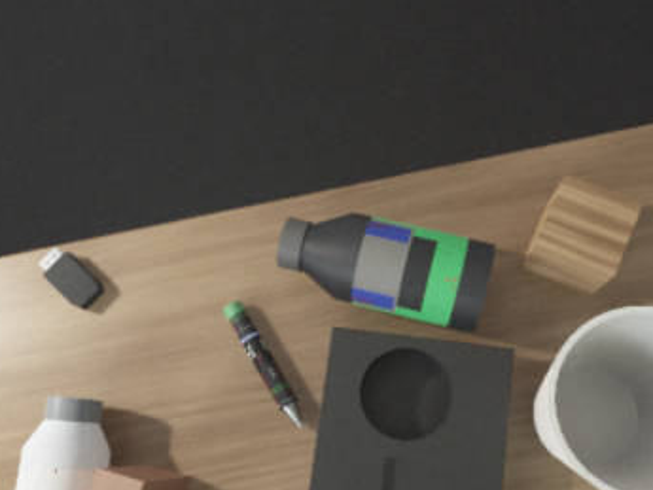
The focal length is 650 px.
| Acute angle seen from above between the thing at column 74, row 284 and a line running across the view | 43° |
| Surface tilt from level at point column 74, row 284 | 0° |
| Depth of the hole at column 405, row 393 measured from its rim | 0.021 m |
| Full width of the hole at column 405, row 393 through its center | 0.051 m |
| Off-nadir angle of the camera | 19° |
